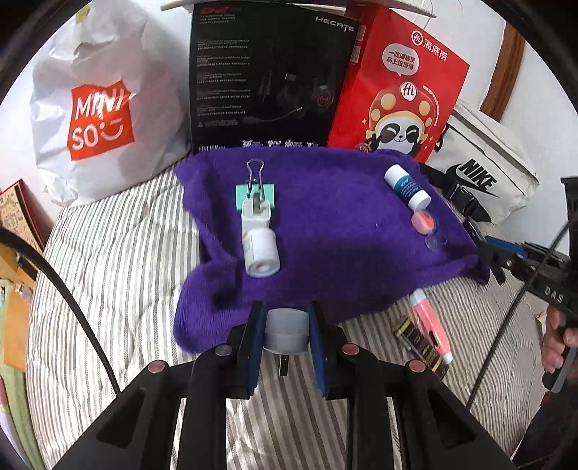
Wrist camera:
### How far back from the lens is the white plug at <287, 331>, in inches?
Roughly 3.9 inches

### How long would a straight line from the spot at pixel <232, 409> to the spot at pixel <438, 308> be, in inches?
Roughly 9.0 inches

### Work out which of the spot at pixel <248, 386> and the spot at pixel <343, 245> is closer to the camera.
The spot at pixel <248, 386>

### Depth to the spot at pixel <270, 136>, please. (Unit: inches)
Roughly 11.5 inches

